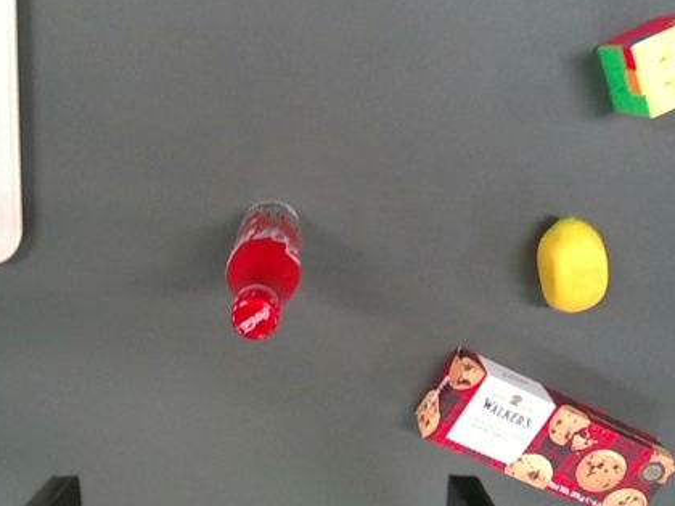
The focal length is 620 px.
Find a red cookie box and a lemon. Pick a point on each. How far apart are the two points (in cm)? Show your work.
Red cookie box: pixel (544, 436), depth ≈ 56.5 cm
Lemon: pixel (572, 262), depth ≈ 50.1 cm
Gap in the image plane ≈ 15.8 cm
Depth gap = 56.5 - 50.1 = 6.4 cm
Distance = sqrt(gap in the image plane^2 + depth gap^2) = sqrt(15.8^2 + 6.4^2) = 17.0 cm
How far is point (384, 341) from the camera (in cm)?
57.4
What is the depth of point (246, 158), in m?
0.52
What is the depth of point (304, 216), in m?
0.53
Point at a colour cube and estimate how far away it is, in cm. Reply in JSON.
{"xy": [661, 63], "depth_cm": 44.0}
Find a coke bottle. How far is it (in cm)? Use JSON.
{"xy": [262, 265], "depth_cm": 40.9}
